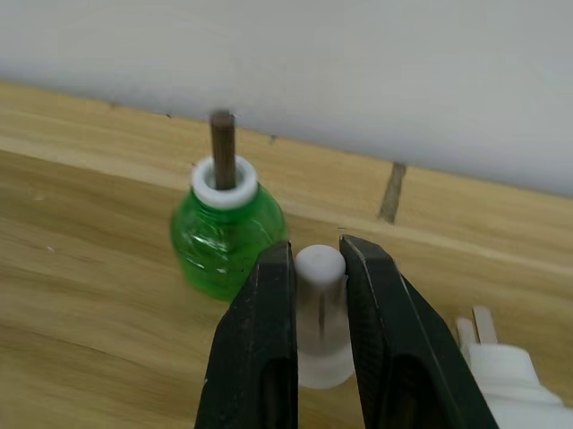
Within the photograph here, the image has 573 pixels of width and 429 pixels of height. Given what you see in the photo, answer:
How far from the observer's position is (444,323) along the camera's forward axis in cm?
6.6

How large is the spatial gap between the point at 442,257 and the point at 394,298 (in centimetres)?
12.7

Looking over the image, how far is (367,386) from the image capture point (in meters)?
0.071

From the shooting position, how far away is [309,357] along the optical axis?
101 mm

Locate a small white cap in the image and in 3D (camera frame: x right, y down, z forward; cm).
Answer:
(320, 269), at (0.9, 1.4, 8.7)

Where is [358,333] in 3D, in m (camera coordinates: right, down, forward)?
(0.016, 0.027, 0.078)

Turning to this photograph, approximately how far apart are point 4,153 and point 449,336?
0.237 metres

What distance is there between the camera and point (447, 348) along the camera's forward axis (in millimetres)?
61

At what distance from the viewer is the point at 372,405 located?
68mm

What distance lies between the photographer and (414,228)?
0.192 m

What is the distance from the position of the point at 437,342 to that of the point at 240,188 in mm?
78

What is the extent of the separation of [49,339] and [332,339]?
112mm

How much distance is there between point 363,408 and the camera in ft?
0.243

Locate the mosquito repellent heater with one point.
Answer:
[509,382]

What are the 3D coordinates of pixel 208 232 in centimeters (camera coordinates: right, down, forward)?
(-2.8, 0.7, 12.7)

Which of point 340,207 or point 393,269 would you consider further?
point 340,207

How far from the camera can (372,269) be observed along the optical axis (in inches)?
3.01
